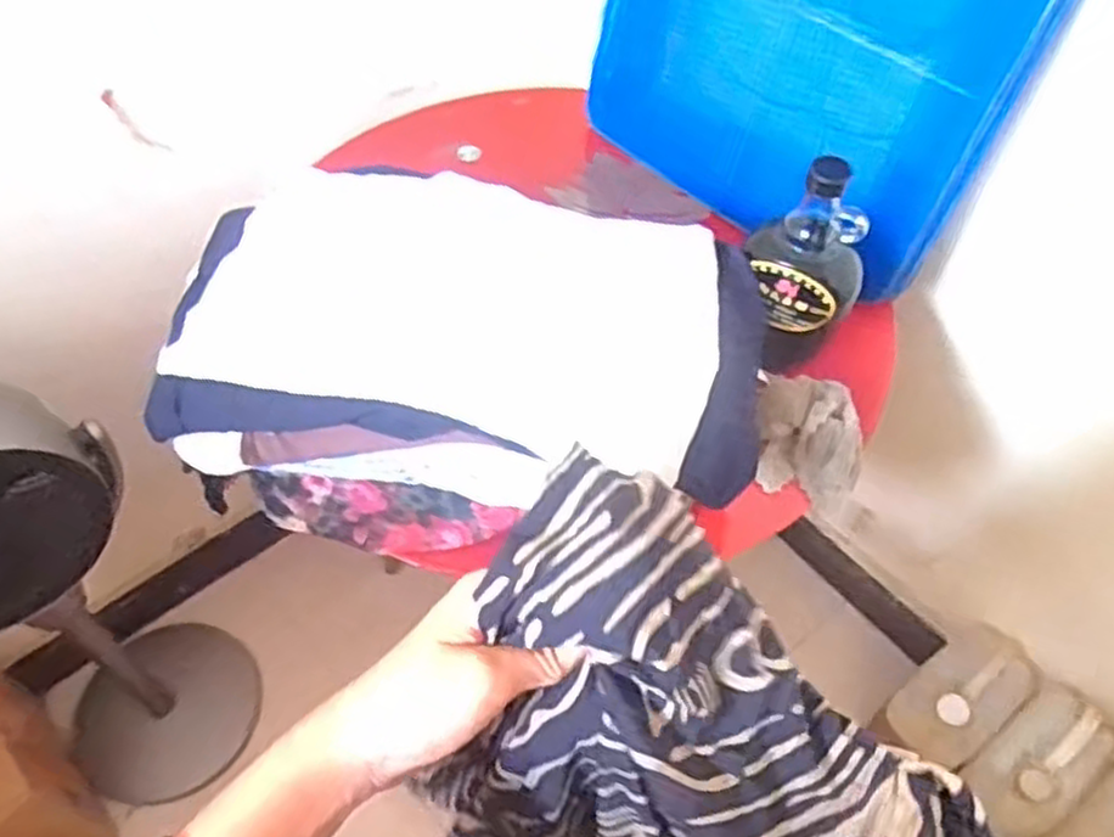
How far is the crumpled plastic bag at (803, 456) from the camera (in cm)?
89.7
